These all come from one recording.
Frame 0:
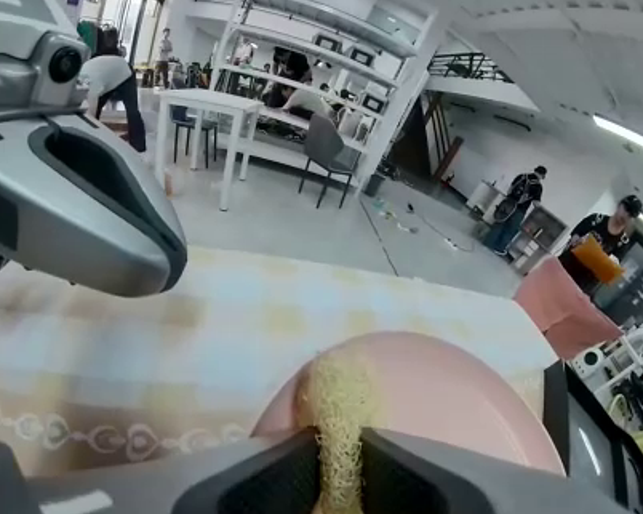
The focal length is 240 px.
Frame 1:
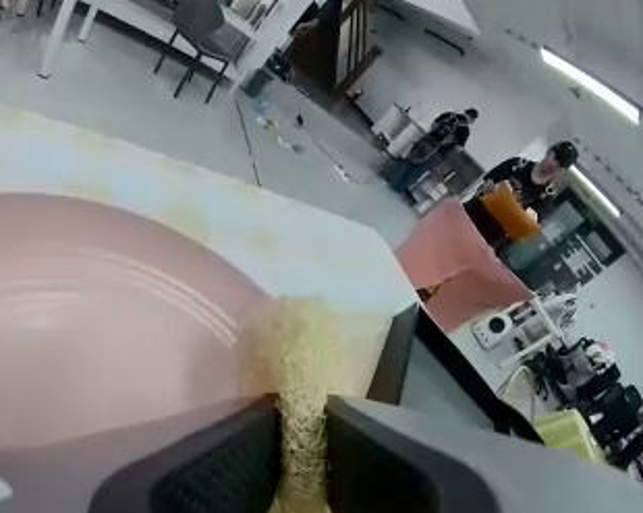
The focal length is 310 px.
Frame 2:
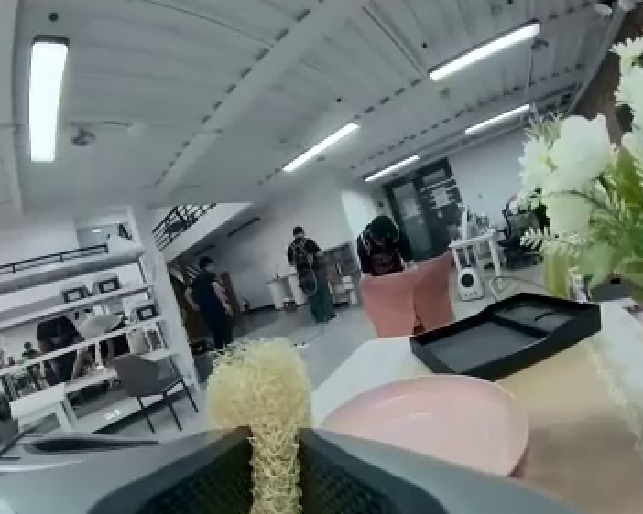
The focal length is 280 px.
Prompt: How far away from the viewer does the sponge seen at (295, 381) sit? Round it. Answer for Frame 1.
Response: 4 inches

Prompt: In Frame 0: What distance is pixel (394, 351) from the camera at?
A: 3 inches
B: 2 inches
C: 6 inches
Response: C: 6 inches

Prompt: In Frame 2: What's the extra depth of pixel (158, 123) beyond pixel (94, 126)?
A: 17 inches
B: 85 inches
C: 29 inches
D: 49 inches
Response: A: 17 inches

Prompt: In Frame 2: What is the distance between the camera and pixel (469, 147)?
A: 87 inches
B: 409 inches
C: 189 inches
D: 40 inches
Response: C: 189 inches

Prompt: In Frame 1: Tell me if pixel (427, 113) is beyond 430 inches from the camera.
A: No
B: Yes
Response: A: No

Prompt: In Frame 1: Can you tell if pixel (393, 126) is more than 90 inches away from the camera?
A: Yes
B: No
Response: A: Yes

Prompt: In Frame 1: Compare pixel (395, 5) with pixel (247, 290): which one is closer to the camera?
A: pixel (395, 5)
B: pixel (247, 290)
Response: B: pixel (247, 290)

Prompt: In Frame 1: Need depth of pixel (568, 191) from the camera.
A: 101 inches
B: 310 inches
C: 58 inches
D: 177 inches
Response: D: 177 inches

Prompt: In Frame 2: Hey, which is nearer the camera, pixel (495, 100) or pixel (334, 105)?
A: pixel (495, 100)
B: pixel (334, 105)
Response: B: pixel (334, 105)

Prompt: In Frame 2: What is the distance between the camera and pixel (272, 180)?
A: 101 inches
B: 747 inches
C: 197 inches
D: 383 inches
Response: C: 197 inches

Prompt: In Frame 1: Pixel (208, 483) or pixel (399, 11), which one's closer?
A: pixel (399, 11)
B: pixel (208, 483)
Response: B: pixel (208, 483)

